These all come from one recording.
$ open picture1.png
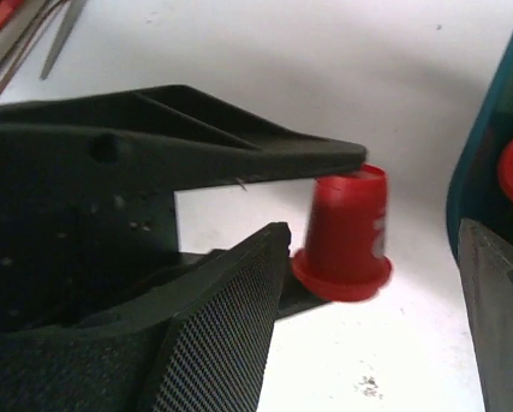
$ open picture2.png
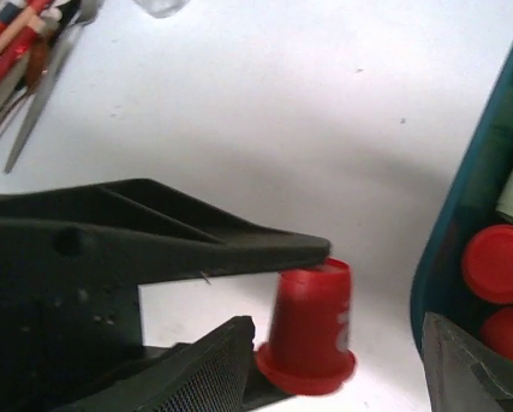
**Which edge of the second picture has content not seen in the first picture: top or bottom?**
Top.

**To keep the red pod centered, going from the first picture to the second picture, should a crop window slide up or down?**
Down.

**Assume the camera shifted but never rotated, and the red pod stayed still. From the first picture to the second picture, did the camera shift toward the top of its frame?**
Yes.

